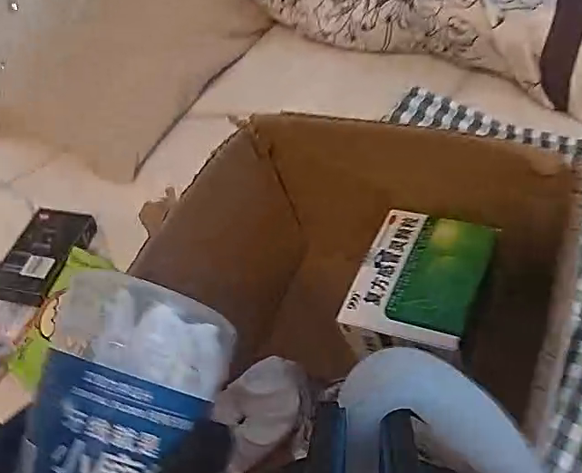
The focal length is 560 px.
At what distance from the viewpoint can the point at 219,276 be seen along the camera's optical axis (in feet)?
1.184

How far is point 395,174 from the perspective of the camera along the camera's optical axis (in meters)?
0.341

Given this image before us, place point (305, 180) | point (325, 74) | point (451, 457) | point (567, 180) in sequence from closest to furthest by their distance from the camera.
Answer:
point (451, 457), point (567, 180), point (305, 180), point (325, 74)

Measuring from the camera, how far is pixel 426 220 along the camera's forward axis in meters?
0.337

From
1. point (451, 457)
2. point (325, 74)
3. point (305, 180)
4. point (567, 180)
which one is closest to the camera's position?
point (451, 457)

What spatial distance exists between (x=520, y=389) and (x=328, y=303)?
0.506ft

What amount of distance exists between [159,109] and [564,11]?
490 millimetres

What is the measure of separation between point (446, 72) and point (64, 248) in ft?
1.489

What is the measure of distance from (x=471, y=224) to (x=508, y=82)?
0.277 m

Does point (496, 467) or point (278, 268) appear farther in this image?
point (278, 268)

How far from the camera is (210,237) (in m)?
0.351

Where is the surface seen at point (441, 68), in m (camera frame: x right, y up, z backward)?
(0.160, 0.185, -0.573)

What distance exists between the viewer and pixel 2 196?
2.423 ft

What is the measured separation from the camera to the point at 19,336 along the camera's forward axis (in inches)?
20.67

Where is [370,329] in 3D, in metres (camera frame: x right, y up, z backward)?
(0.044, -0.052, -0.309)

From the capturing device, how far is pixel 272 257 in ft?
1.321

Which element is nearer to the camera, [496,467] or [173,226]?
[496,467]

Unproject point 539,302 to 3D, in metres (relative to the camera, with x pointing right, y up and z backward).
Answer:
(0.160, -0.041, -0.334)

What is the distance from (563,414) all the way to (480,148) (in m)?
0.173

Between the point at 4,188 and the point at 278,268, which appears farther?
the point at 4,188

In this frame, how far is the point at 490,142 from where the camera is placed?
28.6 centimetres

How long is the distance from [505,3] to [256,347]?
393 mm

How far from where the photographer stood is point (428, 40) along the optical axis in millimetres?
552
